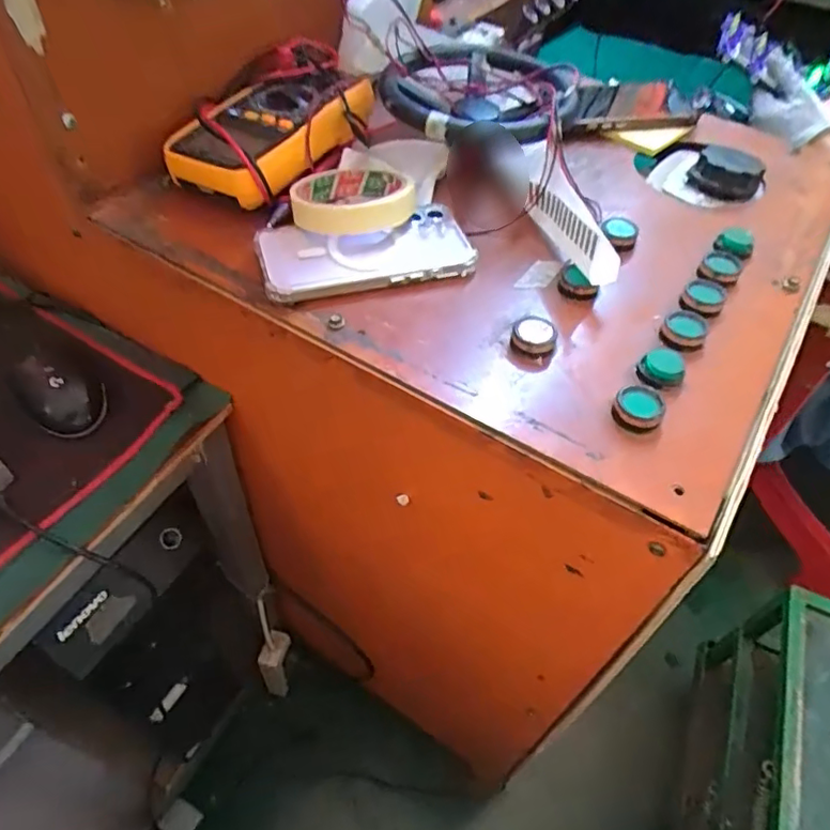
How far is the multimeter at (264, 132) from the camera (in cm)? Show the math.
Edges: (199, 189), (367, 77)
Actual size across the line of sight: about 17.0 cm
Apparent size = sqrt((367 - 199)^2 + (189 - 77)^2) = 202 px
Focal length: about 610 px
Depth = focal length * actual size / apparent size = 610 * 17.0 / 202 = 51.3 cm
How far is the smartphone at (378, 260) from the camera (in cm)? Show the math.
Edges: (260, 269), (467, 238)
Actual size across the line of sight: about 15.4 cm
Apparent size = sqrt((467 - 260)^2 + (269 - 238)^2) = 209 px
Depth = focal length * actual size / apparent size = 610 * 15.4 / 209 = 44.9 cm
